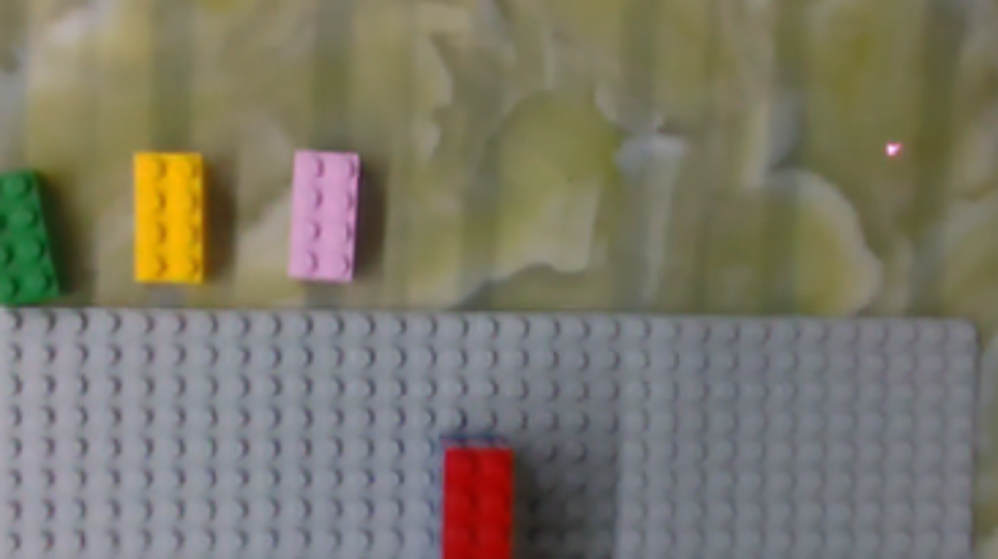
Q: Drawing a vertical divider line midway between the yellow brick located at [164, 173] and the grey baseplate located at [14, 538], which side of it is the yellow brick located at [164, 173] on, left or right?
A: right
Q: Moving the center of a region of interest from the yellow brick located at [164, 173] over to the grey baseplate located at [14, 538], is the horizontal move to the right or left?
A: left
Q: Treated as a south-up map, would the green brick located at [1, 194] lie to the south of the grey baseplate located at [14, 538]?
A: yes
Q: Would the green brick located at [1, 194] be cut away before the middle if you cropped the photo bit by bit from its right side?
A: no
